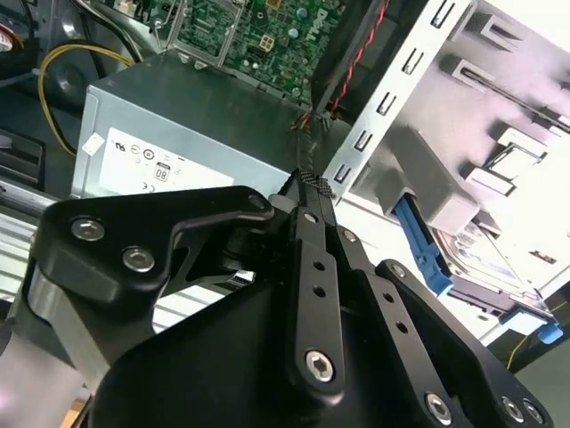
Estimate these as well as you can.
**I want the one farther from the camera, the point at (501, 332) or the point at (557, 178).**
the point at (501, 332)

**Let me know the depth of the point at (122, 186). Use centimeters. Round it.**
~23 cm

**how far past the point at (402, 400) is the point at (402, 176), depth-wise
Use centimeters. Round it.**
~30 cm

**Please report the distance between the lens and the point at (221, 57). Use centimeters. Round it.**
~29 cm

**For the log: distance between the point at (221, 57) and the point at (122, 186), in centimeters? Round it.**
~14 cm

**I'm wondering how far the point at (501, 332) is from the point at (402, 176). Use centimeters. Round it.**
~32 cm

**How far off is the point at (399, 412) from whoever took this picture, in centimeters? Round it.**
~6 cm

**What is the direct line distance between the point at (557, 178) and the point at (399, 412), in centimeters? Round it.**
~43 cm

